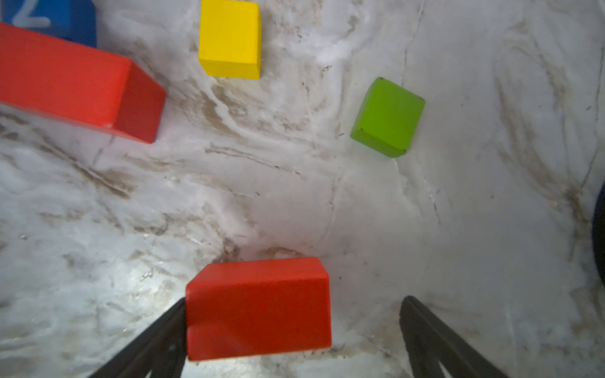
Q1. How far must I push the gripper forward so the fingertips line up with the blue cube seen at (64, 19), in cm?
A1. 6.4 centimetres

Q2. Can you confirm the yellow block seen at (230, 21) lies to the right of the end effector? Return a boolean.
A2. false

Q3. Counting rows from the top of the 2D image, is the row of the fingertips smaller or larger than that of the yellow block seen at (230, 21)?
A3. larger

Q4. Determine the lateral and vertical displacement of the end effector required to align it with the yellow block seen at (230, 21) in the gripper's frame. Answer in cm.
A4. 3.2 centimetres left and 10.9 centimetres up

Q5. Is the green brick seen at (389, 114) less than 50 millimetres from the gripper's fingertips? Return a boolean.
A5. false

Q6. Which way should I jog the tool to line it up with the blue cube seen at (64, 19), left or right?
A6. left

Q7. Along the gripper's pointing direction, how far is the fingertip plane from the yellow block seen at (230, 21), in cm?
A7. 6.9 centimetres

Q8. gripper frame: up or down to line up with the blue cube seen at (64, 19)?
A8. up

